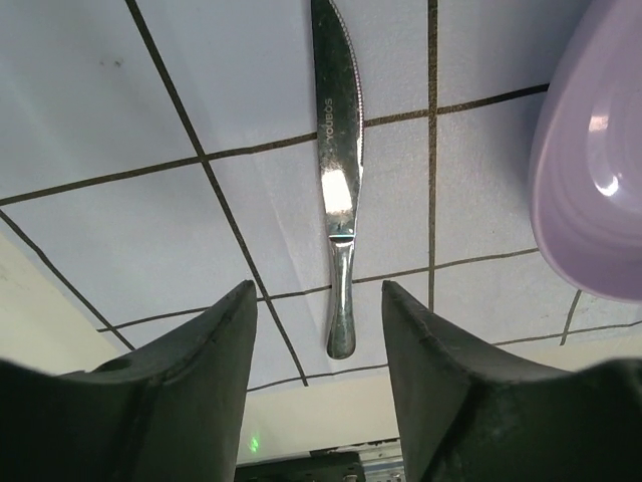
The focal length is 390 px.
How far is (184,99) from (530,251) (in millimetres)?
166

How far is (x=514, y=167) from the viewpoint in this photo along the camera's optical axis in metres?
0.15

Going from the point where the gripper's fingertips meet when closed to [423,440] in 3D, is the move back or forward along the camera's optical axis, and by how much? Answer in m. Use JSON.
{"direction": "back", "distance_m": 0.062}

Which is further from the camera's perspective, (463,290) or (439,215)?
(463,290)

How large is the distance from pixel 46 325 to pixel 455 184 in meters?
0.21

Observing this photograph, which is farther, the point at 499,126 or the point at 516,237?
the point at 516,237

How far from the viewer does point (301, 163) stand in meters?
0.14

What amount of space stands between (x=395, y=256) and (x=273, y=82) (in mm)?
96

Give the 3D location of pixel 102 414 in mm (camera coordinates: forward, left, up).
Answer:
(49, 28, -22)

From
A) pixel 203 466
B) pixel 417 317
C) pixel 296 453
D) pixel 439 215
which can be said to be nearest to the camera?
pixel 203 466

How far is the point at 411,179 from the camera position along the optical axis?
15.4cm

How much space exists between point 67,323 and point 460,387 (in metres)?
0.21

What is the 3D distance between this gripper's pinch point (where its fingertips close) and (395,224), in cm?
4.7

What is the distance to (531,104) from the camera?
13.6cm

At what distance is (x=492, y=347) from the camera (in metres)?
0.08

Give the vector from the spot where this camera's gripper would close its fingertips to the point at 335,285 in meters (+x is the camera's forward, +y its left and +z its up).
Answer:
(0.043, -0.008, -0.003)

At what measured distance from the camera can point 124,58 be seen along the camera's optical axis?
4.55 inches

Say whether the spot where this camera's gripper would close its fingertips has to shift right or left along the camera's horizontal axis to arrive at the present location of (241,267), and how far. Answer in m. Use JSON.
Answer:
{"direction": "left", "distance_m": 0.036}

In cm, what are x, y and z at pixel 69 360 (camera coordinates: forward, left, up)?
(22.3, 14.7, -6.9)

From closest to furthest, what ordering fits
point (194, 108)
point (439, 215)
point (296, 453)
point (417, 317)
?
point (417, 317) → point (194, 108) → point (439, 215) → point (296, 453)

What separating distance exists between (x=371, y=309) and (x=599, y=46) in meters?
0.15

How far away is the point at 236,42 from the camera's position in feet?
0.38

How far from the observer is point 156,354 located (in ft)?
0.26

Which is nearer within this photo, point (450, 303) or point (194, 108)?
point (194, 108)

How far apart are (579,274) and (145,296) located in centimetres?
19.6

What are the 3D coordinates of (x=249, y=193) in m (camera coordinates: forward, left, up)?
(0.152, 0.029, 0.019)

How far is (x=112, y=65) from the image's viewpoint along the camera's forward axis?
11.7 cm
